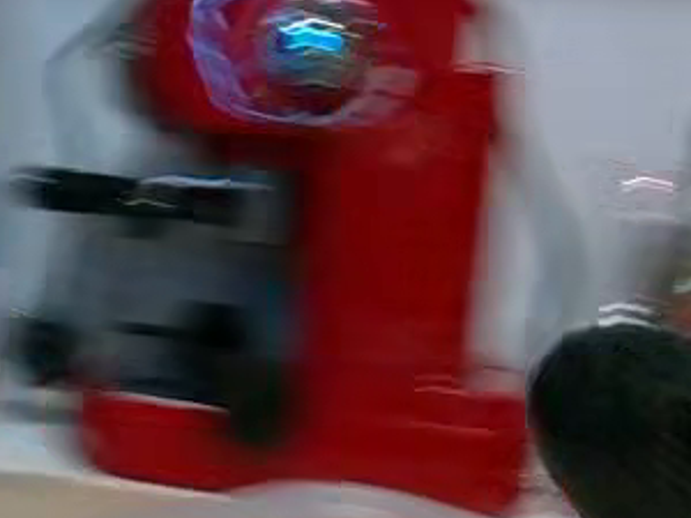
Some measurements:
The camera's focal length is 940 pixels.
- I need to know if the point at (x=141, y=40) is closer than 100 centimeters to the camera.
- yes
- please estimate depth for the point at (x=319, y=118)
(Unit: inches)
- I'd estimate 18.6 inches.
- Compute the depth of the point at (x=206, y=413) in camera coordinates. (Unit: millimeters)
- Close to 479 millimeters.
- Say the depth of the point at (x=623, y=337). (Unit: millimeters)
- Somewhere near 98 millimeters.
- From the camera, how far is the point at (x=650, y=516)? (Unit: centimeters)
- Close to 8.5 centimeters.
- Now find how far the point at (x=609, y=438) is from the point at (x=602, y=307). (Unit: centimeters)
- Around 55.7 centimeters.
